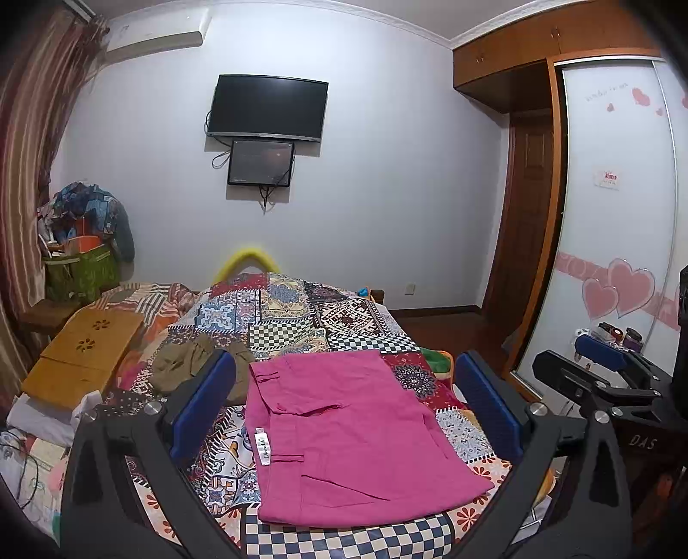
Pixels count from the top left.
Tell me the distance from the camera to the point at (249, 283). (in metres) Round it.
0.9 m

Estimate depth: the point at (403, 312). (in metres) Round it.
2.2 m

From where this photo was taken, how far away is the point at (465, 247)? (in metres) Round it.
2.2 m

